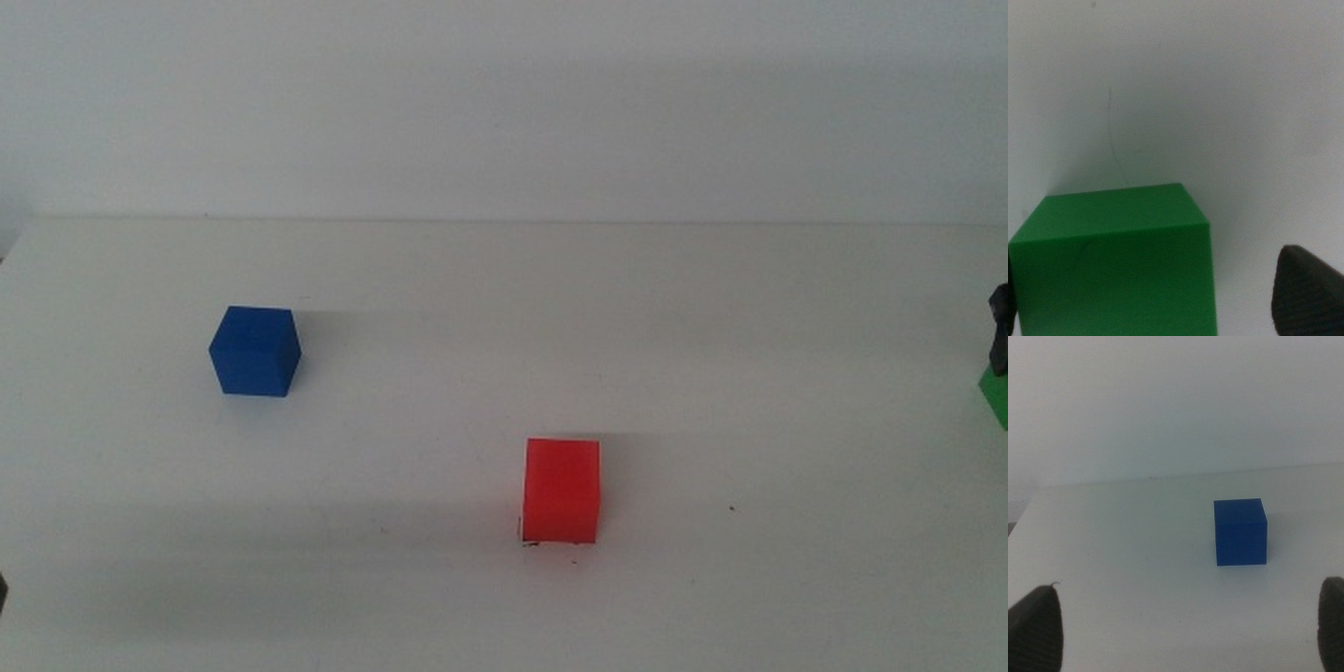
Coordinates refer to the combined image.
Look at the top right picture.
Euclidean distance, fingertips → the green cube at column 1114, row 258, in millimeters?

It measures 22 mm.

